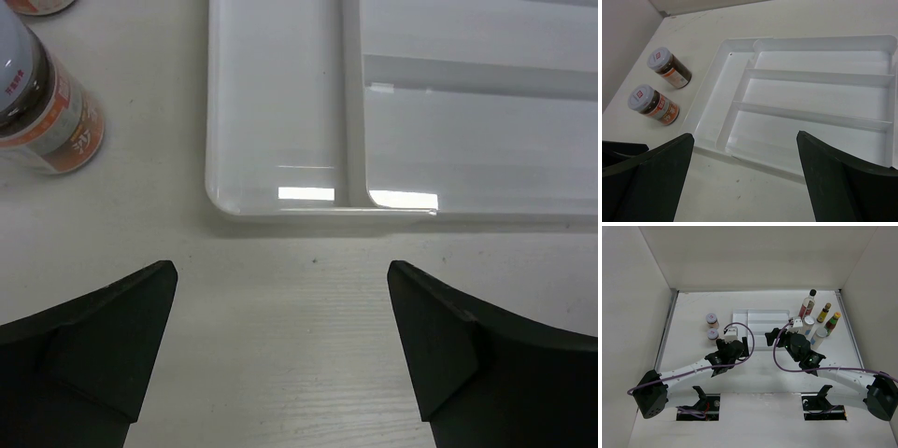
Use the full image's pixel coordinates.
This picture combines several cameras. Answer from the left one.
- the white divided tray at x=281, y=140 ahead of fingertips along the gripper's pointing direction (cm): 12
